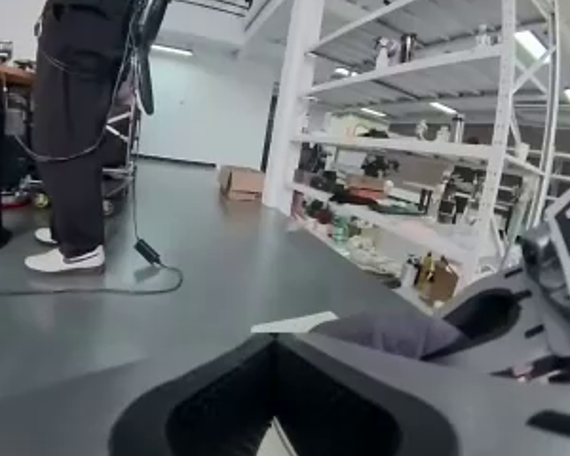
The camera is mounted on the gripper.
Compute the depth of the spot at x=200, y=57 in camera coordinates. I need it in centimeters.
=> about 489.8cm
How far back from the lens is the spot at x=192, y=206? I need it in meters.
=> about 2.316m
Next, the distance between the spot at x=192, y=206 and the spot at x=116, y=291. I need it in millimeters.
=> about 1447mm
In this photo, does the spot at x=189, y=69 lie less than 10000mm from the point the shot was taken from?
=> yep
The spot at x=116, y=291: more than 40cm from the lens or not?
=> yep
